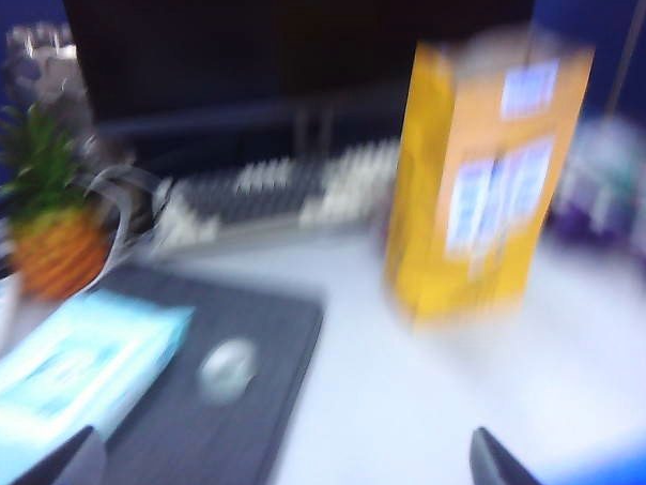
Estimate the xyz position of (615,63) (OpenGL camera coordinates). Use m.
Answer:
(0.613, 0.375, -1.009)

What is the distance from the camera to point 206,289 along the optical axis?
23.01 inches

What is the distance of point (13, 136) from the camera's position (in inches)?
20.09

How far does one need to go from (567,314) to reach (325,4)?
0.48 m

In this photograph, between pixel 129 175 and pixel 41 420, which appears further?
pixel 129 175

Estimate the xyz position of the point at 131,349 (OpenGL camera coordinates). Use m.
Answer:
(-0.176, -0.098, -0.452)

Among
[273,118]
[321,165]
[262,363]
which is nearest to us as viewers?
[262,363]

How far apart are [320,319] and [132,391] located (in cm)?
20.7

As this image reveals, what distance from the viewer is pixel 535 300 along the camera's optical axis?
595 mm

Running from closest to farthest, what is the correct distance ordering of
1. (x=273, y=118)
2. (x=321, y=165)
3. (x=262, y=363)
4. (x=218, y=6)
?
(x=262, y=363) → (x=218, y=6) → (x=273, y=118) → (x=321, y=165)

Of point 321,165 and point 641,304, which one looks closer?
point 641,304

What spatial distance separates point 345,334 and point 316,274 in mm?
117

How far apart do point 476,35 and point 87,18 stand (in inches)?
20.03

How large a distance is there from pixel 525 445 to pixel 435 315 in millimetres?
168

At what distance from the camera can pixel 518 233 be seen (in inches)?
20.80

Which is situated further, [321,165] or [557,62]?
[321,165]

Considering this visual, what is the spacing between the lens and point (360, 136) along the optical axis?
35.07 inches

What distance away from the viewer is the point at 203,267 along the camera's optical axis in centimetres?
66.2

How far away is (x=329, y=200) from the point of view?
0.75m

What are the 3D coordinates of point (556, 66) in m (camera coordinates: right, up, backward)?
(0.202, 0.151, -0.417)

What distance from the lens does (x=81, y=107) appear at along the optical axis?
24.27 inches

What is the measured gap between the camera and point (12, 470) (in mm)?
350

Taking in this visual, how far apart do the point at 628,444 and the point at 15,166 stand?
2.159 feet
